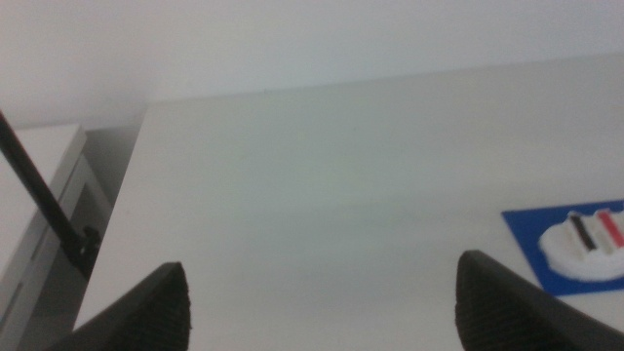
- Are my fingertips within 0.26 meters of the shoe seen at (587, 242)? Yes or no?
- no
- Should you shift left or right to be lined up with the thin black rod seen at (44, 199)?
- For the thin black rod seen at (44, 199), it's left.
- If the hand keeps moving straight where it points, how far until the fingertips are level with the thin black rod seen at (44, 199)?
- Something like 12.6 inches.
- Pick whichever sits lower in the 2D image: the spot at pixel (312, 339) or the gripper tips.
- In the 2D image, the spot at pixel (312, 339) appears lower than the gripper tips.
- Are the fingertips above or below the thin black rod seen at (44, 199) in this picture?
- In the picture, the fingertips are below the thin black rod seen at (44, 199).
